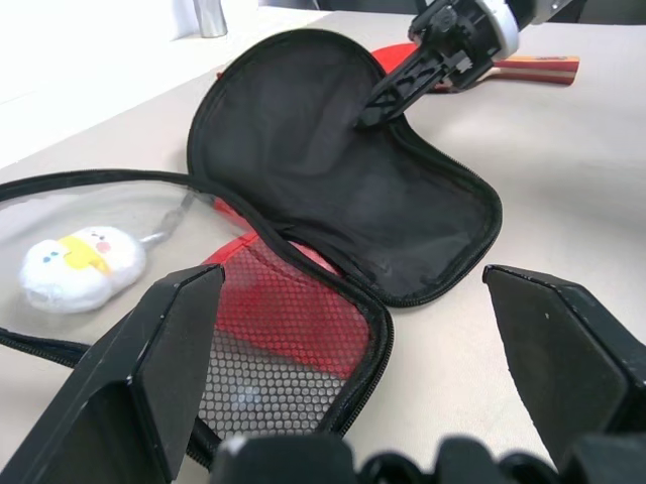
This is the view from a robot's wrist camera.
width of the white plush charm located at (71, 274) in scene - 2 in
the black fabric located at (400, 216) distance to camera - 11 in
